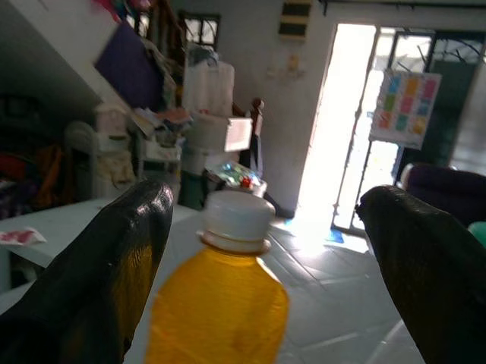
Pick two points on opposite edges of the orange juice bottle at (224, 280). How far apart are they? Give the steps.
Real span ≈ 5.0 cm
Edge pixels: (170, 274), (284, 288)
Apparent span = √((284 - 170)² + (288 - 274)²) = 115 px
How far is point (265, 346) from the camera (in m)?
0.12
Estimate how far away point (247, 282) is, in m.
0.13
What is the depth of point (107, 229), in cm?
6.5
